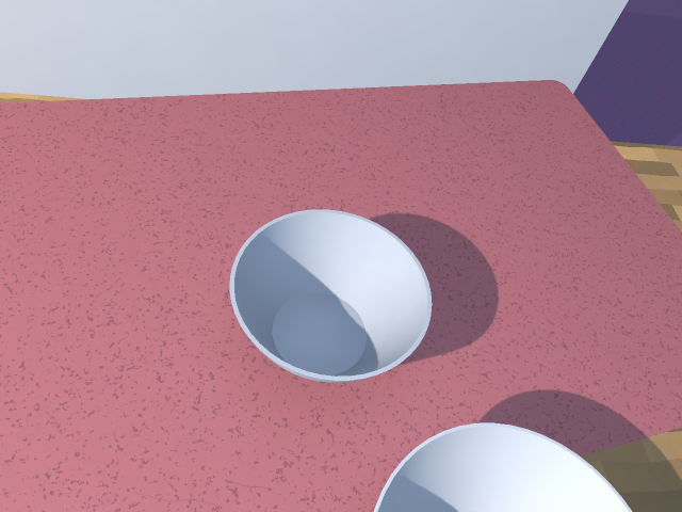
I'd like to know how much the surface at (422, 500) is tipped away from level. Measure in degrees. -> 59°.
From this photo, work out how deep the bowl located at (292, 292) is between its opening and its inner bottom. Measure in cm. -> 5 centimeters.
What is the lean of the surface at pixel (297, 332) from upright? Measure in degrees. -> 90°.
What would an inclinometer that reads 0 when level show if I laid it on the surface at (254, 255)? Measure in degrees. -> 68°.
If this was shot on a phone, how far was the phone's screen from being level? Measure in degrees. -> 39°.
